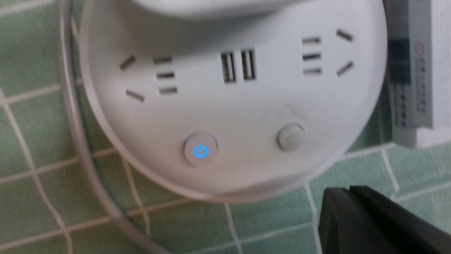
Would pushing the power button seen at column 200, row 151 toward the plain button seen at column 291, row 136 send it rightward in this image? Yes.
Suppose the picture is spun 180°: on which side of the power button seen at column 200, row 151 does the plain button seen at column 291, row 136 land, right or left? Left.
